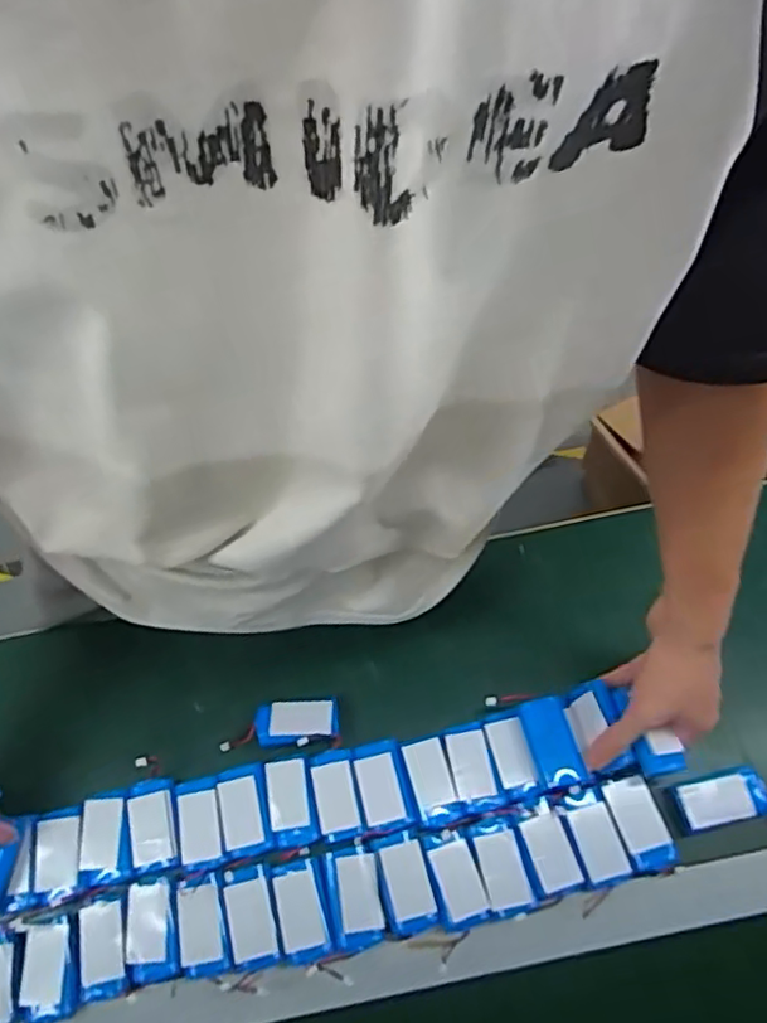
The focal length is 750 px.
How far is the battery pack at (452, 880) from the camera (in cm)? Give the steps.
Opposite edges: (444, 831), (468, 928)
Real size ≈ 7.5 cm
Apparent size = √((468 - 444)² + (928 - 831)²) = 100 px
Distance from the camera = focal length × real size / apparent size = 750 × 7.5 / 100 = 56.2 cm
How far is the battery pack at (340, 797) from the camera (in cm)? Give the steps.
Opposite edges: (327, 752), (344, 841)
Real size ≈ 7.2 cm
Apparent size = √((344 - 327)² + (841 - 752)²) = 91 px
Distance from the camera = focal length × real size / apparent size = 750 × 7.2 / 91 = 59.3 cm
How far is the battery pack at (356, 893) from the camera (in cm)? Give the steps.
Opposite edges: (350, 847), (363, 949)
Real size ≈ 7.7 cm
Apparent size = √((363 - 350)² + (949 - 847)²) = 103 px
Distance from the camera = focal length × real size / apparent size = 750 × 7.7 / 103 = 56.1 cm
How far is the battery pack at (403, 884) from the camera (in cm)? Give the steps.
Opposite edges: (392, 835), (417, 934)
Real size ≈ 7.6 cm
Apparent size = √((417 - 392)² + (934 - 835)²) = 102 px
Distance from the camera = focal length × real size / apparent size = 750 × 7.6 / 102 = 55.9 cm
